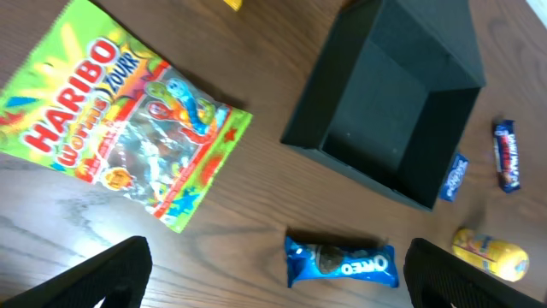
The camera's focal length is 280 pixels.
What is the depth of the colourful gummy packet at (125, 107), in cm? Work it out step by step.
Physical span: about 13.1 cm
Edges: (80, 178), (159, 56)
Apparent span = sqrt((159 - 80)^2 + (178 - 56)^2) = 145 px
Depth = focal length * physical span / apparent span = 280 * 13.1 / 145 = 25.3 cm
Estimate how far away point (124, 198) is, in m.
0.272
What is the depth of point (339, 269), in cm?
33.9
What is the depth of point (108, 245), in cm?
27.2
